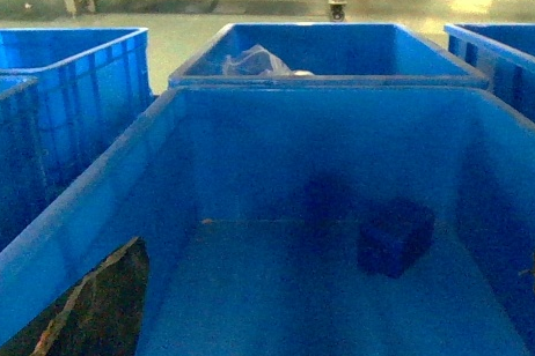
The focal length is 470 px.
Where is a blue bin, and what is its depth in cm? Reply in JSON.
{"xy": [416, 66], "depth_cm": 74.9}
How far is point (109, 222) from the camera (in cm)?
28.9
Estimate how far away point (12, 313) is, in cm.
19.3
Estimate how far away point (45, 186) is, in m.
0.535
